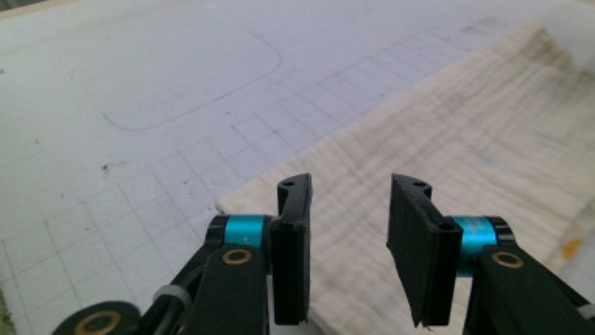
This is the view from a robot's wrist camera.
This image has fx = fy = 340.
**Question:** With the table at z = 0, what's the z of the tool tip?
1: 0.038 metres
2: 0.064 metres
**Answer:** 2

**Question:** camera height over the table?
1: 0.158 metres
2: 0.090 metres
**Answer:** 1

